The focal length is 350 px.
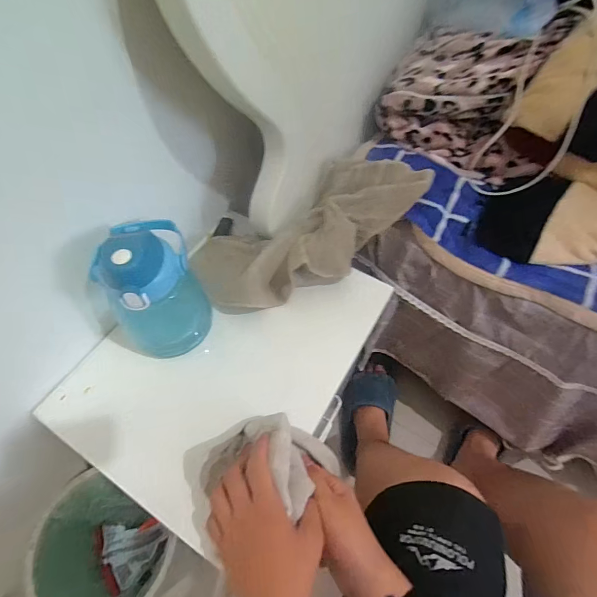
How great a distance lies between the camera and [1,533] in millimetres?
628

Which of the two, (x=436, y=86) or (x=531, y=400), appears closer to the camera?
(x=436, y=86)

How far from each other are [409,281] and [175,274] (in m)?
0.429

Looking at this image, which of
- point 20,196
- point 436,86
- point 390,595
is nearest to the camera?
point 390,595

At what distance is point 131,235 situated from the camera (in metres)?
0.400

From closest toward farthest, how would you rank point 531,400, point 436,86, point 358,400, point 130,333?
point 130,333 < point 436,86 < point 531,400 < point 358,400

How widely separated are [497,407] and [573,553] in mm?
365

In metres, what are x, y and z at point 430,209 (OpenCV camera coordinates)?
(0.224, -0.151, 0.603)

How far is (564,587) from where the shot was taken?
1.314ft

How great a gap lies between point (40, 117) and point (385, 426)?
34.68 inches

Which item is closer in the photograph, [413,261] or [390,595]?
[390,595]

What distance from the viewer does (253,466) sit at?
1.206ft

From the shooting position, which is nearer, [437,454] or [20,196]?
[20,196]

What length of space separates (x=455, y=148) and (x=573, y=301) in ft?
1.116

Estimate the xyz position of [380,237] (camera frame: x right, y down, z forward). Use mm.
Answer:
(147, -111, 639)

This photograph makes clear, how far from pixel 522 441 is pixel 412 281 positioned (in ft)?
1.428

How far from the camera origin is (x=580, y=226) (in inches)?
22.71

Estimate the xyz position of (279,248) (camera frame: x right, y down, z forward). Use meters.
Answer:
(-0.030, -0.076, 0.542)

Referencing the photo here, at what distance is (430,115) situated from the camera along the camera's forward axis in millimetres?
650

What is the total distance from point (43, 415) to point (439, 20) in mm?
967

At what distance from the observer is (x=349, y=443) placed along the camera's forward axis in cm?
90.3

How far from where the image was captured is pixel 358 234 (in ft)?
1.984

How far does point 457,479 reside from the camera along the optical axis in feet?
1.405
